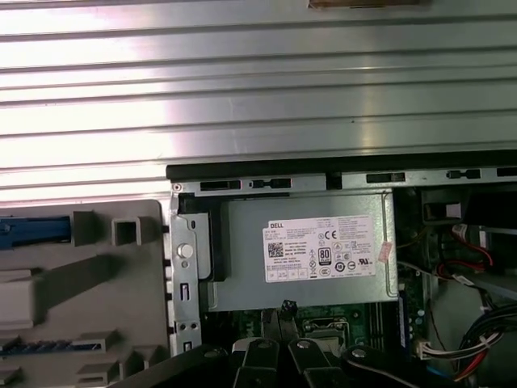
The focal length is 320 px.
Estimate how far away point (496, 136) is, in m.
0.39
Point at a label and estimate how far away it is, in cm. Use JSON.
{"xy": [331, 246], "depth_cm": 22.2}
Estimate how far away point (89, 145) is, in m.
0.38
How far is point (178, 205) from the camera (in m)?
0.21
